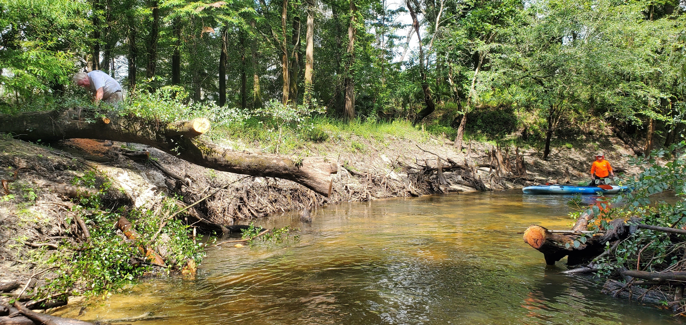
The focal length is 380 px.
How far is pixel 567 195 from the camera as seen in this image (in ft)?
50.0

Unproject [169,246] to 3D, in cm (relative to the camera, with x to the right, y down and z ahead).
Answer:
(-237, 115, 521)

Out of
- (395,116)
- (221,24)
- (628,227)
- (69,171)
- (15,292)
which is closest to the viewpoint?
(15,292)

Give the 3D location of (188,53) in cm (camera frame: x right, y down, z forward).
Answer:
(-729, -513, 1802)

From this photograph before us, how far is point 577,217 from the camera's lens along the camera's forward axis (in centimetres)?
636

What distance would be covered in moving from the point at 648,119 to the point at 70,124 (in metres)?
28.1

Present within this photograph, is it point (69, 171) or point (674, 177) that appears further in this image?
point (69, 171)

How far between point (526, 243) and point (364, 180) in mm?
8508

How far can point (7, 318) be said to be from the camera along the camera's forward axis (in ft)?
9.82

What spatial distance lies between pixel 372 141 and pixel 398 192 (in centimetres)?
412

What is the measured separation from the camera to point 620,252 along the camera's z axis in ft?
14.7

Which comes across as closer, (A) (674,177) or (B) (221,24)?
(A) (674,177)

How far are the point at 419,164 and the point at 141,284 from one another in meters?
14.2

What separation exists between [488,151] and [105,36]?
18.9 m

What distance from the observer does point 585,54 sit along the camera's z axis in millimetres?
18047

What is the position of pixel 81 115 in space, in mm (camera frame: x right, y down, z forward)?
(-4107, -740, 5992)

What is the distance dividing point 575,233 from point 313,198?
7822 millimetres

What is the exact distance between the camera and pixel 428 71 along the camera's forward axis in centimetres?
2256

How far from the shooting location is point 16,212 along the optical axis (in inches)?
171

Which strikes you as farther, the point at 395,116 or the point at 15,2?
the point at 395,116

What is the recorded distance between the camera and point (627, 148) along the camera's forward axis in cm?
2470

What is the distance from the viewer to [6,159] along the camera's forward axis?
5.02m

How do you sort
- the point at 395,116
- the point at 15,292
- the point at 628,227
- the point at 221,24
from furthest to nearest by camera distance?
the point at 395,116 > the point at 221,24 > the point at 628,227 > the point at 15,292
